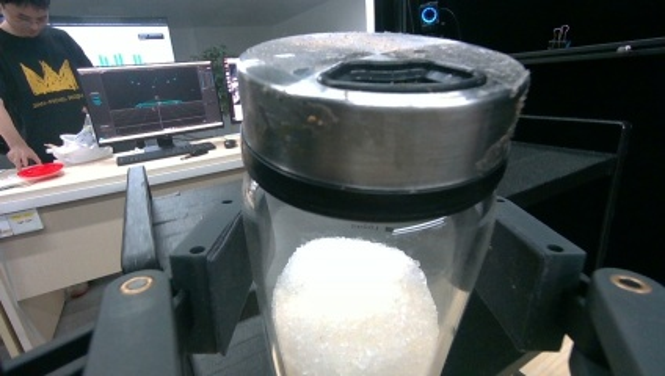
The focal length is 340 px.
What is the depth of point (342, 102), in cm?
5.6
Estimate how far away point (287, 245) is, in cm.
7.4
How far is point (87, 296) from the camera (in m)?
1.72
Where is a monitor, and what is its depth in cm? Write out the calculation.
Position in the image: (152, 102)
Opposite edges: (149, 64), (153, 140)
Apparent span = √((153 - 149)² + (140 - 64)²) = 76 px
Real span ≈ 34.8 cm
Depth = focal length × real span / apparent span = 340 × 34.8 / 76 = 155.7 cm
